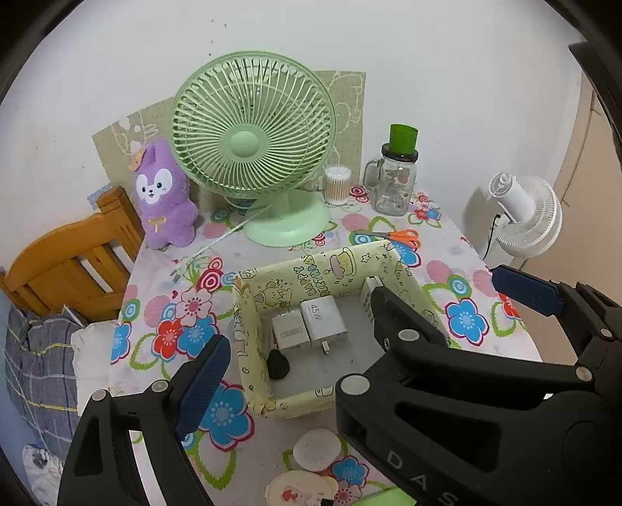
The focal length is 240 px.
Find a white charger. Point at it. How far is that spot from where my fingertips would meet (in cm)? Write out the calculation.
Where the fingertips would meet: at (313, 334), depth ≈ 13.1 cm
White charger: at (320, 313), depth ≈ 29.5 cm
Ahead = object depth - fingertip depth = 29.5 - 13.1 = 16.4 cm
Right of the fingertips ≈ 0.9 cm
Down from the fingertips ≈ 1.7 cm
Straight-line distance = √(ahead² + right² + down²) = √(16.4² + 0.9² + 1.7²) = 16.5 cm
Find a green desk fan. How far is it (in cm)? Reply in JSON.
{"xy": [253, 116], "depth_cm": 21.2}
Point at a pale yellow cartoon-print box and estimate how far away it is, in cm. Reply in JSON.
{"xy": [338, 273], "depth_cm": 29.5}
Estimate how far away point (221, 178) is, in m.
0.278
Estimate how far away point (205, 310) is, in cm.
34.2
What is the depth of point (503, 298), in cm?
32.9
